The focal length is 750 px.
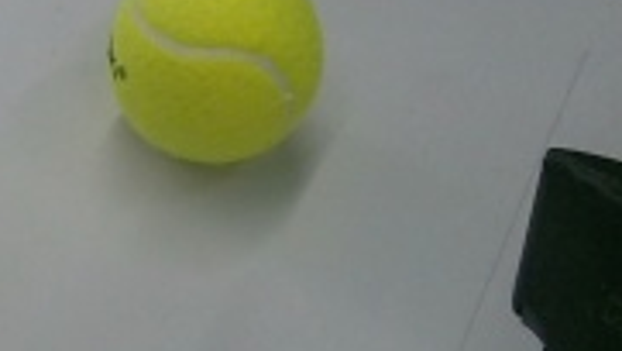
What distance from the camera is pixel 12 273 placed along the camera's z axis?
20.4 cm

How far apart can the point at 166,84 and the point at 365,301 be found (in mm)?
88

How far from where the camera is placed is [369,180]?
0.265m

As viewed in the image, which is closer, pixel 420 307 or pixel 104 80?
pixel 420 307

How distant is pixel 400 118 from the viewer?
11.43 inches

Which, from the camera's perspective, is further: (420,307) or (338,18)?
(338,18)

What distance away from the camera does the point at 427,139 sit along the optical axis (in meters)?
0.286

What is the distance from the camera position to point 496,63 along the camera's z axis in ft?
1.067

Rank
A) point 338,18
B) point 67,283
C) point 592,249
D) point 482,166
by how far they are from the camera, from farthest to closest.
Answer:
point 338,18 > point 482,166 > point 67,283 > point 592,249

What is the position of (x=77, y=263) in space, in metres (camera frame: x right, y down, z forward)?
(-0.069, 0.026, 0.212)

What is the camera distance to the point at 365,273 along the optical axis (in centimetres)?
23.7

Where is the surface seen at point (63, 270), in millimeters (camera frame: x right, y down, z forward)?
(-73, 27, 210)

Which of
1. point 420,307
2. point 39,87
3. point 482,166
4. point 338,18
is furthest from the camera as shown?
point 338,18

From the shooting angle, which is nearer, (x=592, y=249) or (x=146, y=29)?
(x=592, y=249)

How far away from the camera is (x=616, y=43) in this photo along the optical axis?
0.352m

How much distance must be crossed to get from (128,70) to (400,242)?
102 mm

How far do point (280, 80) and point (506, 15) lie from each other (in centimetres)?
16.6

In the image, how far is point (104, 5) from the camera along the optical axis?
29.6 centimetres

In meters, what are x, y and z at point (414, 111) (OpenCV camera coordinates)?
(0.037, -0.023, 0.294)

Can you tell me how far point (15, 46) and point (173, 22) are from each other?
3.67 inches

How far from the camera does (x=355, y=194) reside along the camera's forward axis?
259 millimetres

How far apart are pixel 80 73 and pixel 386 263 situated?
128 millimetres
